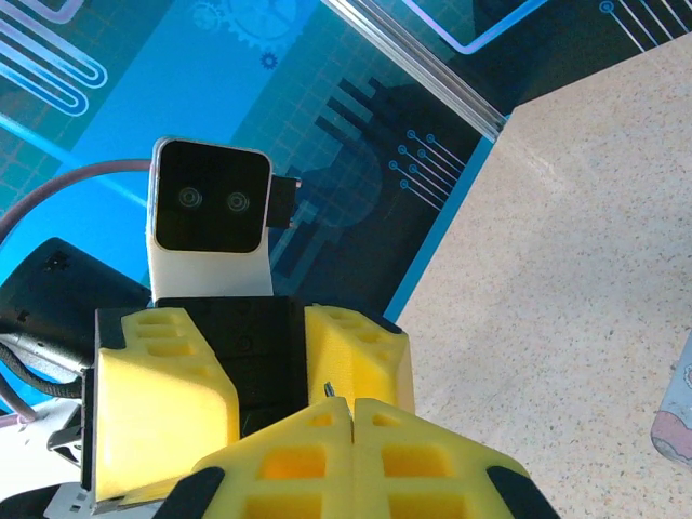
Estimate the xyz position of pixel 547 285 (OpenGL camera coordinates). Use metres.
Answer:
(0.233, -0.026, -0.491)

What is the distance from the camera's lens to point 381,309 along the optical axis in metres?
0.839

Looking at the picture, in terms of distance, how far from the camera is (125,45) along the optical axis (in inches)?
26.49

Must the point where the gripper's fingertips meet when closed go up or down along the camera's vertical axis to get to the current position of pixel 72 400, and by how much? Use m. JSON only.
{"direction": "down", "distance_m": 0.061}

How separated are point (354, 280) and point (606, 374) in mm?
499

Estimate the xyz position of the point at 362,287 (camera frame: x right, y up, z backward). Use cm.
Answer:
(2.9, -4.5, -82.4)

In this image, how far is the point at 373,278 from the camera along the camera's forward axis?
0.830m

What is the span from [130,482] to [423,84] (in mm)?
862

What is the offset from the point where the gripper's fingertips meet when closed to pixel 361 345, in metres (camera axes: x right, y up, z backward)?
(0.003, 0.010, -0.033)

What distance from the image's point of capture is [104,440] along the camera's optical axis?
94 millimetres

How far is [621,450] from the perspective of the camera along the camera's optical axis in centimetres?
33.1

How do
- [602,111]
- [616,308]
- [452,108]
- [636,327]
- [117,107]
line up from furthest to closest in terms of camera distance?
[452,108] → [117,107] → [602,111] → [616,308] → [636,327]

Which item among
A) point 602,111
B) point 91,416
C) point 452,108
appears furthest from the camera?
point 452,108

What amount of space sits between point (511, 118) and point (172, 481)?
33.58 inches

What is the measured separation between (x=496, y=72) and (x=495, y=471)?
32.63 inches

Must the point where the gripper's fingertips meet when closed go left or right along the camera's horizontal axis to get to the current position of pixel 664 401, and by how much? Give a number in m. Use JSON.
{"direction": "right", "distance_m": 0.191}

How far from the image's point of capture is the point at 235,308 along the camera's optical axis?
168 mm

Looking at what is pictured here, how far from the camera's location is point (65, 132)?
25.74 inches

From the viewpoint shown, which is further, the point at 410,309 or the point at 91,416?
the point at 410,309

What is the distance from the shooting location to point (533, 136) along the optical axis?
695mm

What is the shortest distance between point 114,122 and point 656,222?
2.466 ft

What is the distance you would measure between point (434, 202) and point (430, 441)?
0.823m

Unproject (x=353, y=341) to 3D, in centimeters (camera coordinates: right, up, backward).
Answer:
(0.2, -2.3, -12.8)

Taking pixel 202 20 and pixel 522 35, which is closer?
pixel 522 35

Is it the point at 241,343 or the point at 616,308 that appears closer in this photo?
the point at 241,343

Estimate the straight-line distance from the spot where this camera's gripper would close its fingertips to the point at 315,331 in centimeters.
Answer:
6.0

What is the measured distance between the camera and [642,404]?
0.335 metres
